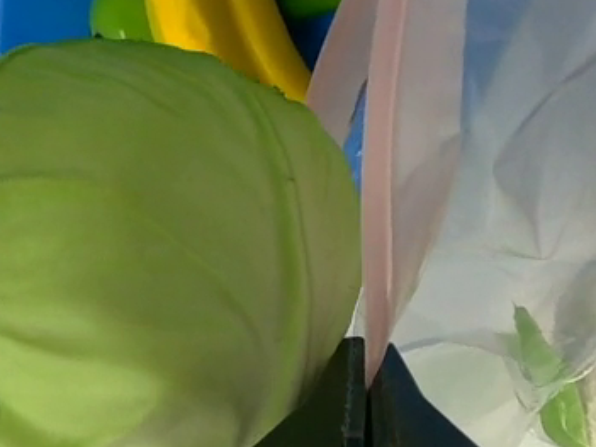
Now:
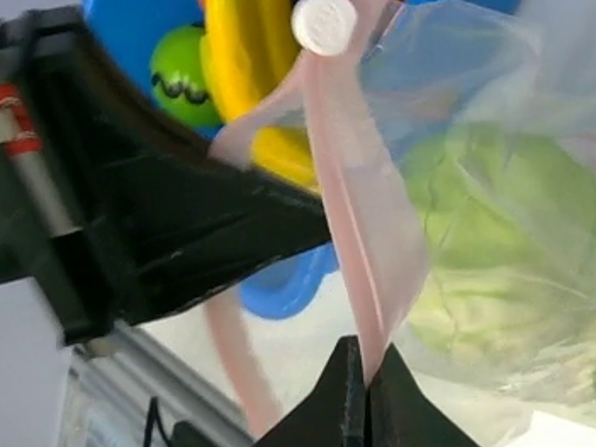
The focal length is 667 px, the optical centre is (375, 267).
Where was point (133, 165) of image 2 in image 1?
moved
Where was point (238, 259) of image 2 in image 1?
moved
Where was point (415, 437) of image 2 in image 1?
on the gripper
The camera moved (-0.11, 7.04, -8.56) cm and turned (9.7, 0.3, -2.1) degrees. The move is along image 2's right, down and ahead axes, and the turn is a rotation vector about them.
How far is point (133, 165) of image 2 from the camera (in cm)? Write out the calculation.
Match in image 1: it moved, so can't triangulate
Estimated depth ≈ 20.9 cm
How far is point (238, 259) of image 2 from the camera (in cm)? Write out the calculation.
Match in image 1: it moved, so can't triangulate
Estimated depth ≈ 24.8 cm
